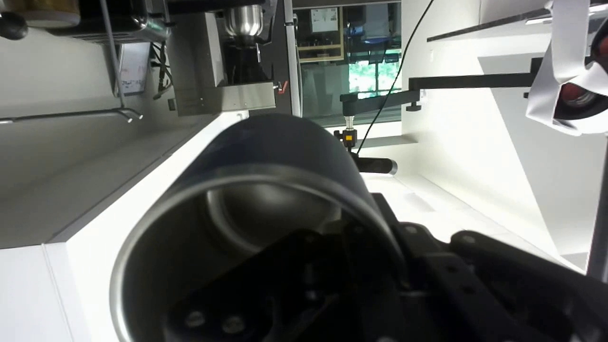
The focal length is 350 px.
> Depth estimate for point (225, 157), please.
Roughly 12 cm
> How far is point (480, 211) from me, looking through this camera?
Roughly 336 cm
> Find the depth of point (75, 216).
Roughly 39 cm
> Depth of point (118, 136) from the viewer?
Roughly 121 cm
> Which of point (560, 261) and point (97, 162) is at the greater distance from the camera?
Point (560, 261)
